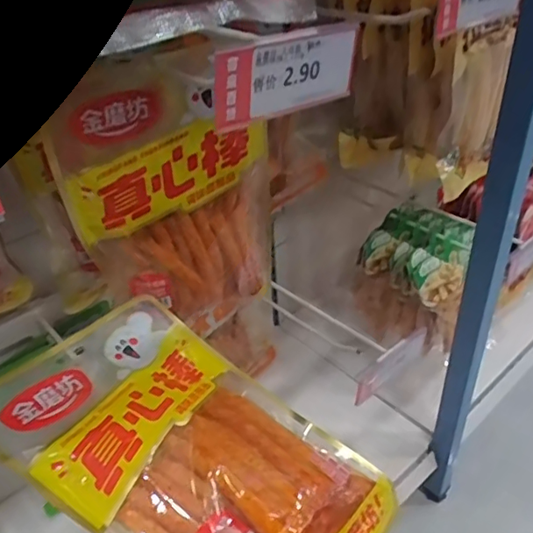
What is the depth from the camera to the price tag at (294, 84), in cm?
28.3
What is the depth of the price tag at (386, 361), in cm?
52.4
